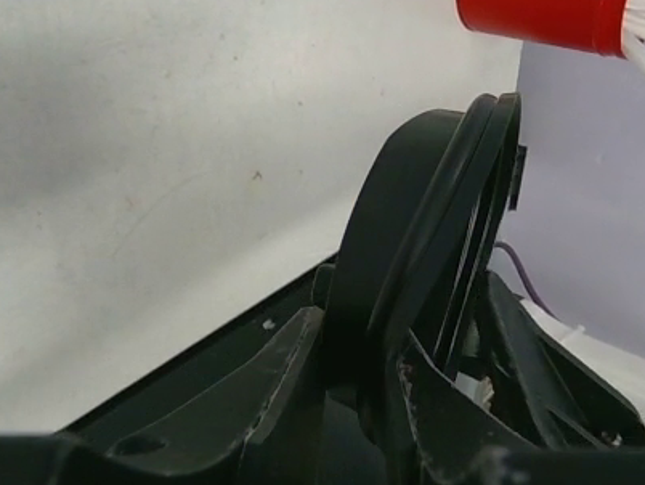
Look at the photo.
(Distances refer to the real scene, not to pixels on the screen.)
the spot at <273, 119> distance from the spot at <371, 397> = 34.0 cm
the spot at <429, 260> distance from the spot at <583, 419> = 9.8 cm
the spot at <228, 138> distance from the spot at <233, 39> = 6.3 cm
